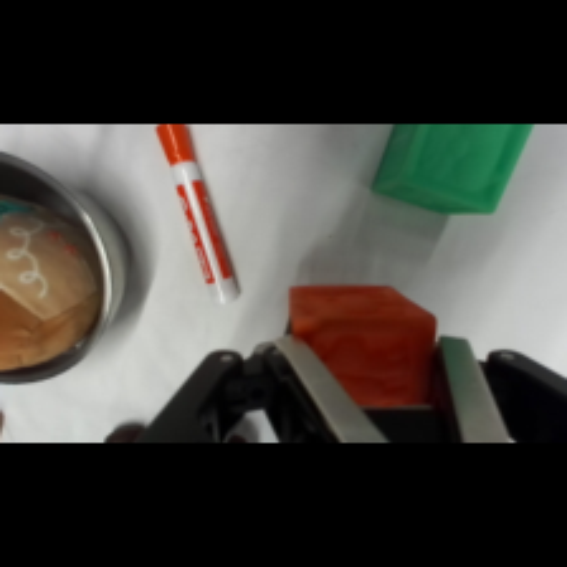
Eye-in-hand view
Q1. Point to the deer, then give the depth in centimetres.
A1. Not in frame.

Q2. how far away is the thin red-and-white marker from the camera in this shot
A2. 19.7 centimeters.

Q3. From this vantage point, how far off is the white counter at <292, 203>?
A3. 21.1 centimeters.

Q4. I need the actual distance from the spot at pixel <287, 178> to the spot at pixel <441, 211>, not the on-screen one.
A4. 10.5 centimeters.

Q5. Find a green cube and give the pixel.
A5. <451, 165>

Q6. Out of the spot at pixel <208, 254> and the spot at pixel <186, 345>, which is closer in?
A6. The spot at pixel <208, 254>.

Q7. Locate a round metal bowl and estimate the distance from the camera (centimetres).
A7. <107, 254>, 17.3 centimeters

